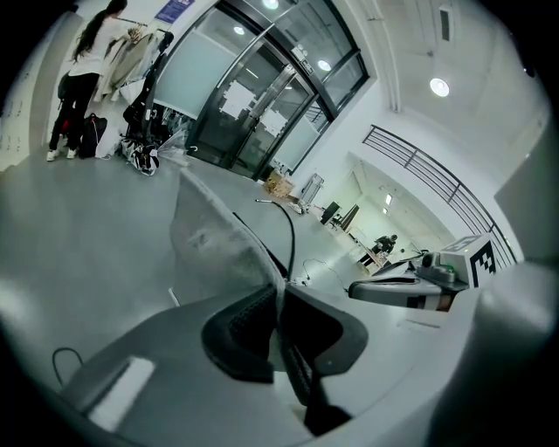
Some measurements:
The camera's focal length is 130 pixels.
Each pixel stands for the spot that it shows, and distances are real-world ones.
**Give me the direct distance from the point at x=352, y=272 to the point at x=300, y=182.**
Somewhere around 269 centimeters.

**Does the point at x=213, y=147 appear closer to the camera than the point at x=300, y=182 in this picture?**
yes

**What distance is the point at x=352, y=272 from the camera at?**
It's about 242 centimeters away.

**Check if the point at x=288, y=248 is closer to camera than the point at x=286, y=206.**
yes

**What distance separates the point at x=213, y=147 from the point at x=390, y=140?**
That's roughly 492 centimeters.

